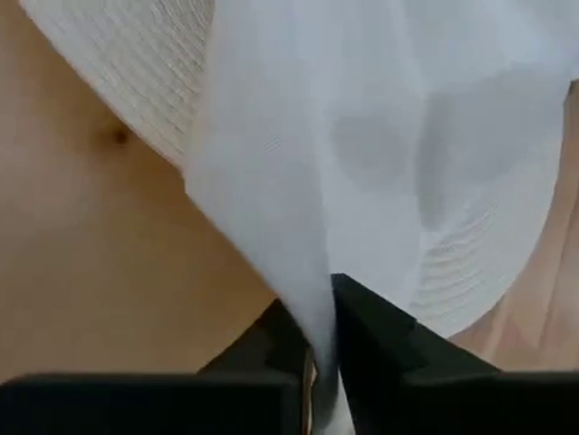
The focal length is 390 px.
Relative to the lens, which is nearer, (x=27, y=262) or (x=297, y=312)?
(x=297, y=312)

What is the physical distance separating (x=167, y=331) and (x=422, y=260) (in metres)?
0.124

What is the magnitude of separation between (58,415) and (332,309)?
0.065 metres

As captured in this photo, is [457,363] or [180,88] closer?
[457,363]

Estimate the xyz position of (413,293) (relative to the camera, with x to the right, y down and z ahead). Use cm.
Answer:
(5.8, 3.5, 18.2)

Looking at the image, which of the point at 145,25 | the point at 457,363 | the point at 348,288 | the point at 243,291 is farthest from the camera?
the point at 243,291

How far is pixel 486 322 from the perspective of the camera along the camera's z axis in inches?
9.00

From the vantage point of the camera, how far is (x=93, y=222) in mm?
109

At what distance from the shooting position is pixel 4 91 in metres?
0.099

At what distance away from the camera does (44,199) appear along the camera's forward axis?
0.337 ft

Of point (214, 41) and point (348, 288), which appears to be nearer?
point (348, 288)

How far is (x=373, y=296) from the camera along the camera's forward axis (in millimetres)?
86

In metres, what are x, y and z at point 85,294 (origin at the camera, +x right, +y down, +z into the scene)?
(-0.057, 0.021, 0.107)

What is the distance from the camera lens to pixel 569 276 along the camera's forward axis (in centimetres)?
30.4

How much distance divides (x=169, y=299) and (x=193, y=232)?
22 mm

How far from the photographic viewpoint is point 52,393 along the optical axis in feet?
0.111

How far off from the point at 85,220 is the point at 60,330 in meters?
0.030

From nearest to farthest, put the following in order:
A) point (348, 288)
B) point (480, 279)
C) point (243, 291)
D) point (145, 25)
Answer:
point (348, 288)
point (145, 25)
point (243, 291)
point (480, 279)

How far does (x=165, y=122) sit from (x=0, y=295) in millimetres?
63

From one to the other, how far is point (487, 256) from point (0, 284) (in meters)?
0.223

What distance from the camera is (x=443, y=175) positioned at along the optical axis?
7.80 inches

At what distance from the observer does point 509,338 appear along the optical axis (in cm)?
24.4

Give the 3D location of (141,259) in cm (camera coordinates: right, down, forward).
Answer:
(-4.4, 1.3, 11.7)
